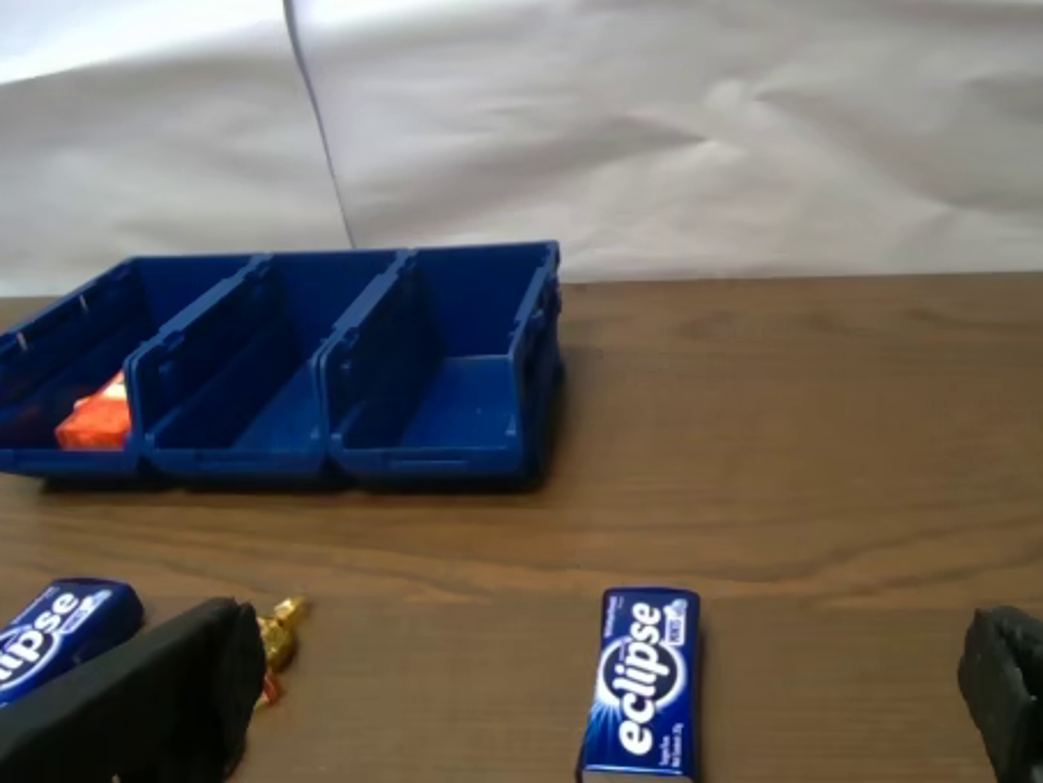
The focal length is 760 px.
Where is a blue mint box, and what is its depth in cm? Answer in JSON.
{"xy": [641, 733], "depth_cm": 23.5}
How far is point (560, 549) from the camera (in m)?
0.354
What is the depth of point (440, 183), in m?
0.557
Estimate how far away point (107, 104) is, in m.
0.558
